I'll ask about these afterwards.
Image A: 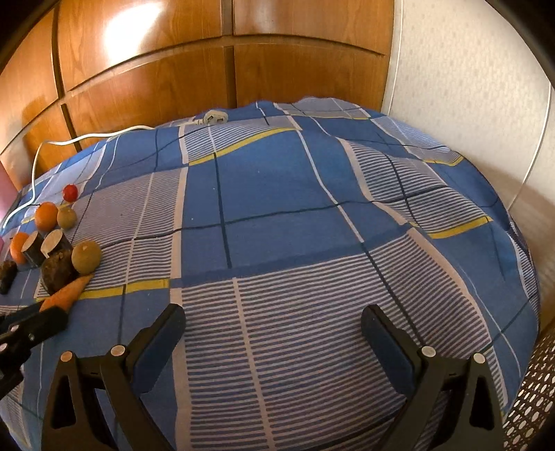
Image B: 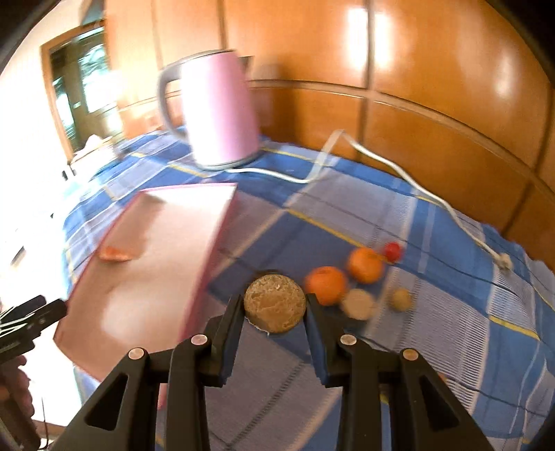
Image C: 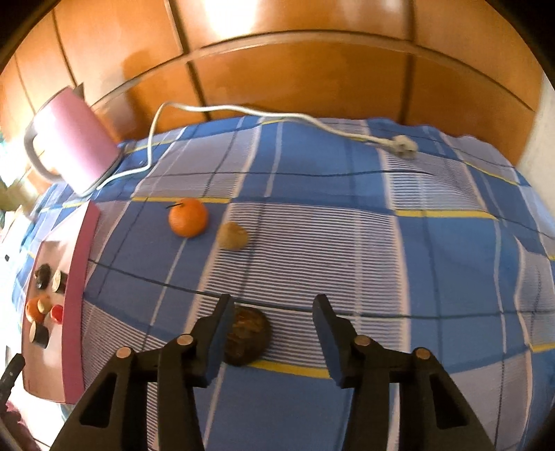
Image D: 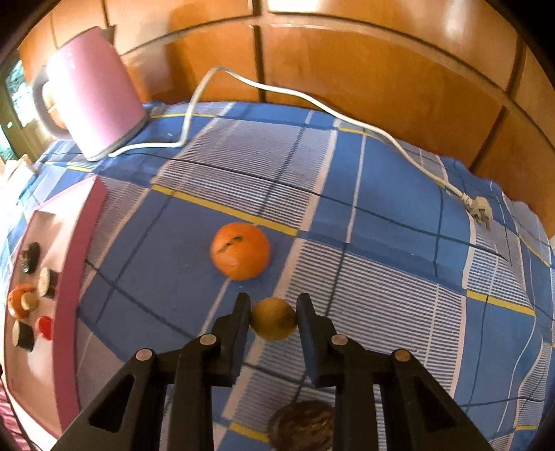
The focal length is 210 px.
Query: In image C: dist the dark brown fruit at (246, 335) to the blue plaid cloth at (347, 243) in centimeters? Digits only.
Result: 11.5
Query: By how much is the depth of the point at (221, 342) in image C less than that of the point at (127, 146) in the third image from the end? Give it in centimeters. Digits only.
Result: 59.3
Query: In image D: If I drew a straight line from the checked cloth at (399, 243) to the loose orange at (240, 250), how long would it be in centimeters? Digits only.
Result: 13.5
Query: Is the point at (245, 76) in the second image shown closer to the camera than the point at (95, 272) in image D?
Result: No
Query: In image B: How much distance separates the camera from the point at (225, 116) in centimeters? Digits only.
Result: 32.4
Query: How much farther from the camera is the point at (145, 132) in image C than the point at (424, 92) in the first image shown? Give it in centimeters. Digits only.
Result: 11.6
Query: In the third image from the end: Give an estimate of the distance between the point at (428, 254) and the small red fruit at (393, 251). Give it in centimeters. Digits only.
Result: 7.4
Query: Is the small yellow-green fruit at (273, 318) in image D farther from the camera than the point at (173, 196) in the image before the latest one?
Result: No
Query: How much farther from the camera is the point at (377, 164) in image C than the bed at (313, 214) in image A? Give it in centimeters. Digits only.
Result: 3.7
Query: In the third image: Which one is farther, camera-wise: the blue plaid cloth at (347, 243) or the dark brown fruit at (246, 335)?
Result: blue plaid cloth
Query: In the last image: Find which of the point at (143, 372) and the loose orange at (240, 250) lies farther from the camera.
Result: loose orange at (240, 250)
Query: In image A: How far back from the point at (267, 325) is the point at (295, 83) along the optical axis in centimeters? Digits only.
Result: 25.2
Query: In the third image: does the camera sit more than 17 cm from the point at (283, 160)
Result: Yes
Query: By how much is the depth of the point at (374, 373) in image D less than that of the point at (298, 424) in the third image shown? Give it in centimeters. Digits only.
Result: 4.3
